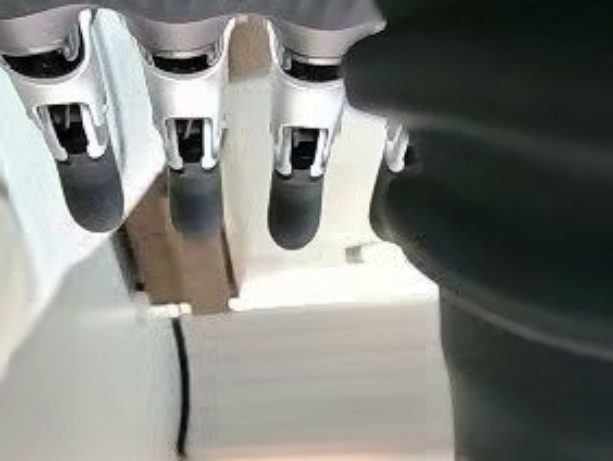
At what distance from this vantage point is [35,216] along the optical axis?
0.695m

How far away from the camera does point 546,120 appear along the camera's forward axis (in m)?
0.053

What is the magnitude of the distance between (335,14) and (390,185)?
26 mm

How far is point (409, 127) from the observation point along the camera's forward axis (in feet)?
0.216

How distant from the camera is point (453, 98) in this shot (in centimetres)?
5.8

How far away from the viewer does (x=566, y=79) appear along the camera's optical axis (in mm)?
52

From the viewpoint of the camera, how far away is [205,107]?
15.5cm

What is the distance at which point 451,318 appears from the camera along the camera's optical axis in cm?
6.3

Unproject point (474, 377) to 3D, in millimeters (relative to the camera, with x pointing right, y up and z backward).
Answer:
(15, -13, -62)

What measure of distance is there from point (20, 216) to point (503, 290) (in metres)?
0.676

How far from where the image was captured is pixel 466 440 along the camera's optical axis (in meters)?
0.065

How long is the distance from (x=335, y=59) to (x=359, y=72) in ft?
0.230

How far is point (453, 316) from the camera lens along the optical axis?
0.063m

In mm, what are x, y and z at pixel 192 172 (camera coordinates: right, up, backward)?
(-27, 13, -170)

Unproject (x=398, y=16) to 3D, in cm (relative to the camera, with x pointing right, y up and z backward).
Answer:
(0.8, 1.7, -6.4)
